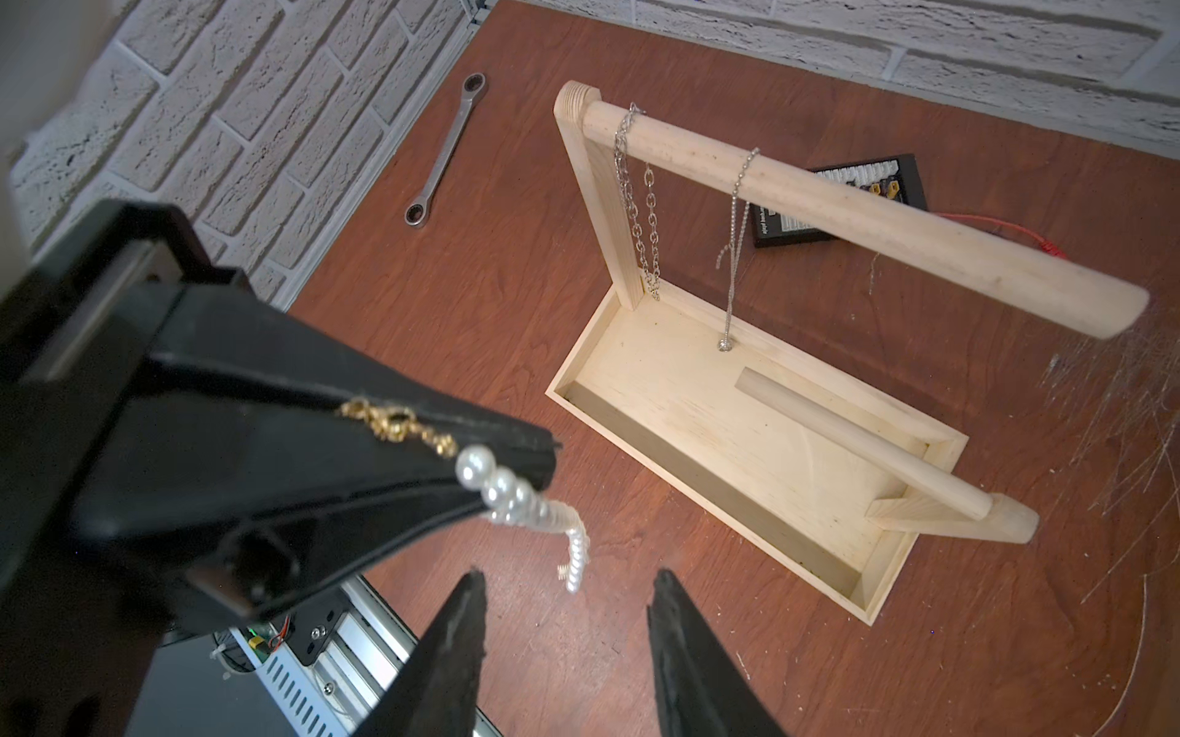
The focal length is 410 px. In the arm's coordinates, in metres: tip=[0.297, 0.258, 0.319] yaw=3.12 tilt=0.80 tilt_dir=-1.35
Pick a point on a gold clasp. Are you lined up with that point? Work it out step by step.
Gold clasp: at (396, 421)
Where the gripper would land if lowered straight down: (651, 527)
Gap right in the picture ≈ -0.030 m
Gap up in the picture ≈ 0.033 m
Picture right, in the arm's axes = (cos(yaw), sin(yaw)) = (cos(3.12), sin(3.12)) = (-1.000, 0.022)
Picture up, in the arm's axes = (-sin(yaw), cos(yaw)) = (-0.022, -1.000)
Move = gap right × picture right + gap up × picture up = -0.030 × (-1.000, 0.022) + 0.033 × (-0.022, -1.000) = (0.029, -0.034) m
Goal = tip + move = (0.297, 0.258) + (0.029, -0.034) = (0.326, 0.224) m
Distance to move = √(0.029² + (-0.034)²) = 0.045 m
Lined up (within 0.02 m)? 0.045 ≥ 0.02, so no
